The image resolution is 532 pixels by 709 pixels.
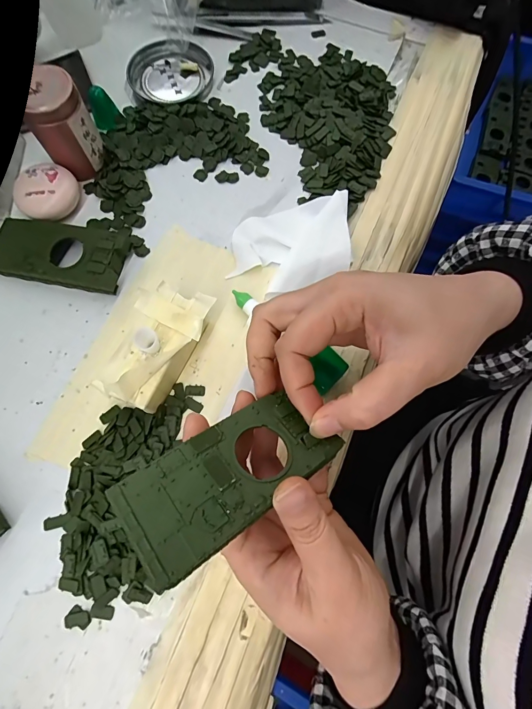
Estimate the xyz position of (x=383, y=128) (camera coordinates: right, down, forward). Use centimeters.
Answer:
(10.5, -20.2, 31.0)

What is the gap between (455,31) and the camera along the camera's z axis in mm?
353

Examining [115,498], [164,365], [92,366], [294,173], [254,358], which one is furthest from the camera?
[294,173]

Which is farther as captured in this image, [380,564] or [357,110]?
[380,564]

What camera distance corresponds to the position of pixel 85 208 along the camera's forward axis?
29.2 centimetres

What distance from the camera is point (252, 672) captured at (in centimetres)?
20.6

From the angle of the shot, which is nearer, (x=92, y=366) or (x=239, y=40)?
(x=92, y=366)

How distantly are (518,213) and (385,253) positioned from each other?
0.451 m

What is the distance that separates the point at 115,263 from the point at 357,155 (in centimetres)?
21.9

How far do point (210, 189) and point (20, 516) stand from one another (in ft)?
0.928

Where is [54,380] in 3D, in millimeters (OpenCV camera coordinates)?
(-154, 19, 254)

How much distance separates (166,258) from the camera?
0.282m

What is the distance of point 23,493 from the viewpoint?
233 millimetres

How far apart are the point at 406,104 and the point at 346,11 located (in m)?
0.151

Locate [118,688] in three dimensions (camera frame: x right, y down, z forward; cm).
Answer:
(-8.7, 19.7, 20.5)

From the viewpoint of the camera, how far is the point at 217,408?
0.816 ft

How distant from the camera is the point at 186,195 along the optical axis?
0.983 ft

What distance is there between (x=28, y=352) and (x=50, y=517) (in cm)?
11.9

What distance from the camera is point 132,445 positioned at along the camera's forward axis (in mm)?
231

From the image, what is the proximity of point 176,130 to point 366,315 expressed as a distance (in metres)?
0.263

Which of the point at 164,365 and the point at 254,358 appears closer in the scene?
the point at 254,358

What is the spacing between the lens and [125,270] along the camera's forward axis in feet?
0.917

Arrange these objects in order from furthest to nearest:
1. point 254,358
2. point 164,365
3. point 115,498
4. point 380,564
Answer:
point 380,564 → point 164,365 → point 254,358 → point 115,498
